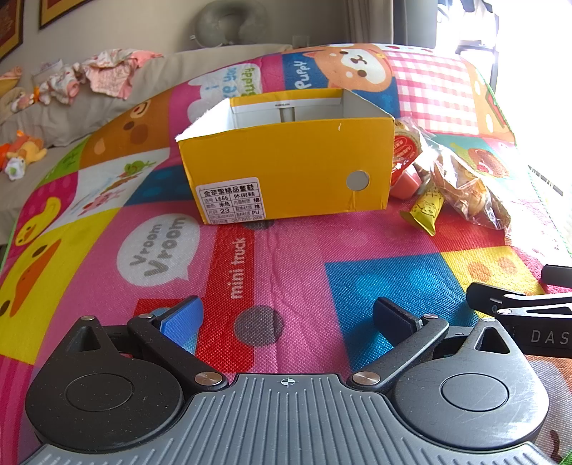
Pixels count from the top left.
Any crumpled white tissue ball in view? no
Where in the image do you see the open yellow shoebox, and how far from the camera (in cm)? <286, 167>, 18.8 centimeters
